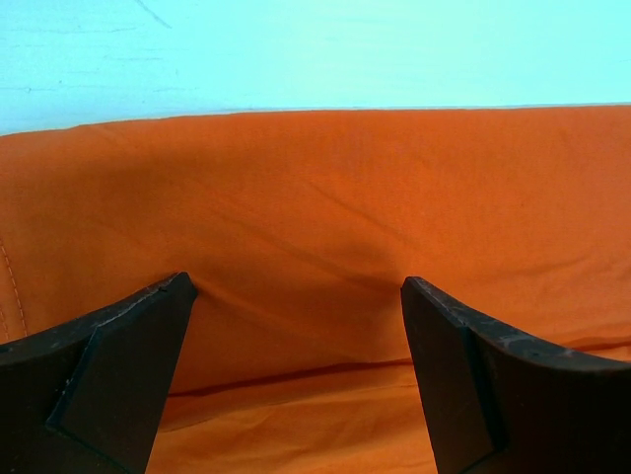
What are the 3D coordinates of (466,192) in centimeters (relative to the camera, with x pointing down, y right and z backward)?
(-2.1, 6.8, -16.5)

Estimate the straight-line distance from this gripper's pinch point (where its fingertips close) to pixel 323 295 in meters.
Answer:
0.016

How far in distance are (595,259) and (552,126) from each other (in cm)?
6.4

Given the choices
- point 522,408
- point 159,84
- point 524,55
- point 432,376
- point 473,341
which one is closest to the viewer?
point 522,408

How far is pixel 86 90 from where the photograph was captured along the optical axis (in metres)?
0.142

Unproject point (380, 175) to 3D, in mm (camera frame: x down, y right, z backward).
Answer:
(-27, 30, -159)

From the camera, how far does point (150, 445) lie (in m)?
0.116

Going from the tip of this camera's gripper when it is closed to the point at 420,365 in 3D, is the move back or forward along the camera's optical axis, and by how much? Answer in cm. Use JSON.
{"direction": "back", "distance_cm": 2.3}

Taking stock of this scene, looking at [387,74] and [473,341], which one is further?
[387,74]

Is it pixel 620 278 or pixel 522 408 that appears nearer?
pixel 522 408

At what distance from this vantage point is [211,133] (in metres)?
0.147

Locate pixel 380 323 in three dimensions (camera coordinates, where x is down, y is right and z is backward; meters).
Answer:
(0.035, 0.030, -0.164)

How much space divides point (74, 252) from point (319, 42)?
0.408 ft

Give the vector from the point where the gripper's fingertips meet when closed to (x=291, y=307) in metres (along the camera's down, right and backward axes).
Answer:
(0.010, -0.001, -0.008)

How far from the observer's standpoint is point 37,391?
0.069 meters

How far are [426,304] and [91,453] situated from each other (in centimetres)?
9.6

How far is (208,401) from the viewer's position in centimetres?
15.4

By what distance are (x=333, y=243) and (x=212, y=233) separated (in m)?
0.048

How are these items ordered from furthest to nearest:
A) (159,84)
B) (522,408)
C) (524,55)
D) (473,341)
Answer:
(524,55) → (159,84) → (473,341) → (522,408)

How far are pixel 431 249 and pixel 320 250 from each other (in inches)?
1.88

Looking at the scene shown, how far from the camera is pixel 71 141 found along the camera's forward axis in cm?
13.9

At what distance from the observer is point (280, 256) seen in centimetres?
15.5

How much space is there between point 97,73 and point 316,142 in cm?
8.6

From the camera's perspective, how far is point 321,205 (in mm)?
156

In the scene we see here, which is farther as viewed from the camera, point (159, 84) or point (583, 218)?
point (583, 218)

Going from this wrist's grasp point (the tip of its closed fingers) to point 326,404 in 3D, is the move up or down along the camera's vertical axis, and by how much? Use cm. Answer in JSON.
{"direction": "down", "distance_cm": 5.1}

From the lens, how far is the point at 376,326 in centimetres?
16.4
